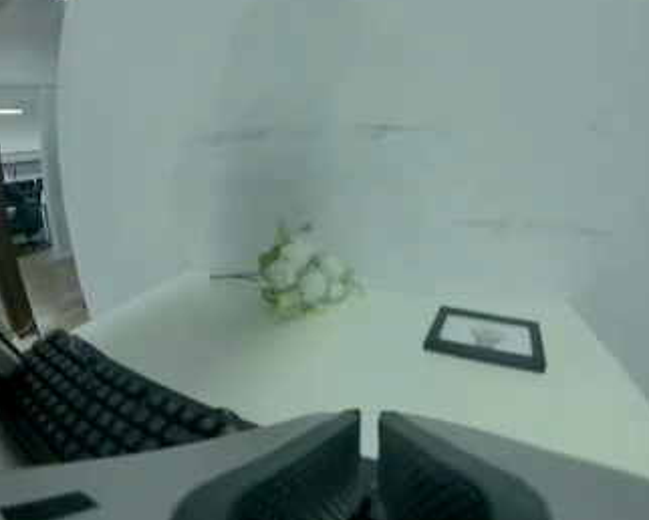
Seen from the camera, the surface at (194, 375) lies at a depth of 34.6cm.
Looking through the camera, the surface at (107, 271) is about 82.9cm away.
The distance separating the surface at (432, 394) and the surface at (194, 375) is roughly 27.3cm.
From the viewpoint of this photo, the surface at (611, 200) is 36.8cm away.
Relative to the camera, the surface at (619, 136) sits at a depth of 33.7cm.
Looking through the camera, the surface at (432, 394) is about 29.1cm away.
